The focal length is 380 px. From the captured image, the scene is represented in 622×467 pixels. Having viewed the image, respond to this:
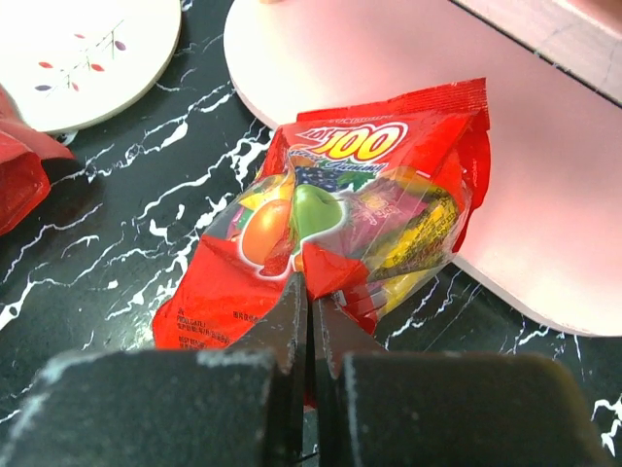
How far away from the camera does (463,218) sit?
16.1 cm

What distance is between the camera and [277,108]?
278 millimetres

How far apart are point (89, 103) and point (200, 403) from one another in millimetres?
321

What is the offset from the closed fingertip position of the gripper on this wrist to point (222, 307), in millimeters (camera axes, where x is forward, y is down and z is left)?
(7, 9, 36)

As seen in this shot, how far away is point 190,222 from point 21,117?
151 mm

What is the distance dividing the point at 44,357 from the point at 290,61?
267mm

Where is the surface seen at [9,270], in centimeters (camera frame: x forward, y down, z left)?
(26.0, 2.3, 21.2)

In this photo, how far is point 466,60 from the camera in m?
0.291

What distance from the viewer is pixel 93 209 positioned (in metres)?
0.275

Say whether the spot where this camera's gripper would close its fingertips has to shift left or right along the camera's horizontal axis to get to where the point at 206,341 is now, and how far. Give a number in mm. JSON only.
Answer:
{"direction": "left", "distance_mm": 43}

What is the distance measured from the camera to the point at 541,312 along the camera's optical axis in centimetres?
24.9

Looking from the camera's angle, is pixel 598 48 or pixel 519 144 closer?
pixel 598 48

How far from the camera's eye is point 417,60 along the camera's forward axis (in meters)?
0.290

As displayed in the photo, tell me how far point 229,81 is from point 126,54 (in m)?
0.084

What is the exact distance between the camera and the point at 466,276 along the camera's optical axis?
10.87 inches

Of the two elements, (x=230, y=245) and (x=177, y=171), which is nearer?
(x=230, y=245)

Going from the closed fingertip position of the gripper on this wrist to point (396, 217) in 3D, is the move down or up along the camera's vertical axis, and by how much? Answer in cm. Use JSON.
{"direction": "up", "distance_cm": 2.7}

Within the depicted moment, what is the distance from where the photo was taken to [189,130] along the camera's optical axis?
0.974 ft

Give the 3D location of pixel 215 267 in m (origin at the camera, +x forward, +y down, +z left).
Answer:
(0.168, 0.013, 0.044)

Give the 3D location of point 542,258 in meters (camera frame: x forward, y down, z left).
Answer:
(0.254, 0.014, -0.153)

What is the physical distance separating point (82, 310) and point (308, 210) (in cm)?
20.3

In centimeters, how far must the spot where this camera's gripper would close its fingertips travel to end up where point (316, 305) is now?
3.3

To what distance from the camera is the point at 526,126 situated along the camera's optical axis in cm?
27.8

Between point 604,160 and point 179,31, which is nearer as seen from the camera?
point 604,160

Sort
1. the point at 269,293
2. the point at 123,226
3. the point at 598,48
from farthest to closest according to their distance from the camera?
the point at 123,226 > the point at 269,293 > the point at 598,48

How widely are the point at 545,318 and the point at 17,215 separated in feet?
1.180

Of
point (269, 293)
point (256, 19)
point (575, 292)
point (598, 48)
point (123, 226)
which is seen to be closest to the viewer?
point (598, 48)
